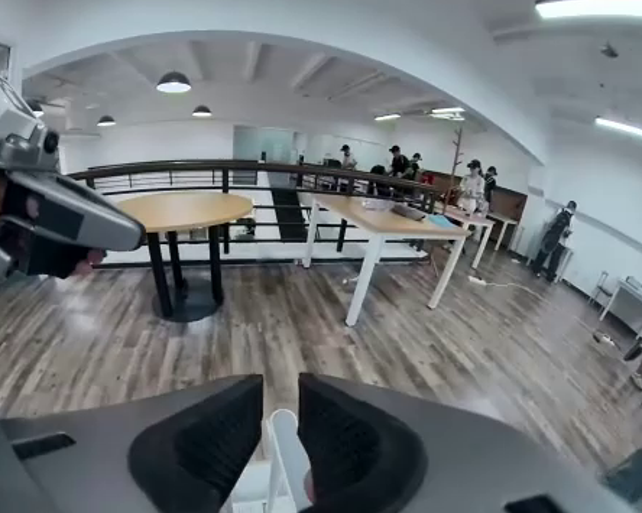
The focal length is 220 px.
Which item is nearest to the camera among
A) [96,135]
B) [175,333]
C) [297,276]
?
[175,333]

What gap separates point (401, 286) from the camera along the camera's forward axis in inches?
88.23

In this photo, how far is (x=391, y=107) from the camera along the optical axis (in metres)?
6.286

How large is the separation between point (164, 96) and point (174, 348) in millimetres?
7326

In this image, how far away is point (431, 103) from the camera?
16.901 ft

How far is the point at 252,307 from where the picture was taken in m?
1.561

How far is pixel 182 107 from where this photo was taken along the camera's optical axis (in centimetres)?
499.3

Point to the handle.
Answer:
(282, 457)

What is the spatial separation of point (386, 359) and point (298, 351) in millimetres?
572

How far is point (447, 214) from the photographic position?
2692mm

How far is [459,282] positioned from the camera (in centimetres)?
258.9

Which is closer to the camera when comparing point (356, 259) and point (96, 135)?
point (356, 259)

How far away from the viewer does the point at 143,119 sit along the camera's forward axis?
463.6 cm

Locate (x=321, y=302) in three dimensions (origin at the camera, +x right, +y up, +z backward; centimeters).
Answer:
(1.1, -37.6, -176.9)

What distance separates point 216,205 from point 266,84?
660.4 cm

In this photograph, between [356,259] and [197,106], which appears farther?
[197,106]

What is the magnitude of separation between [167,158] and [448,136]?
831.3cm

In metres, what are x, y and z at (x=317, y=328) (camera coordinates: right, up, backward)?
(-0.017, -0.503, -1.483)
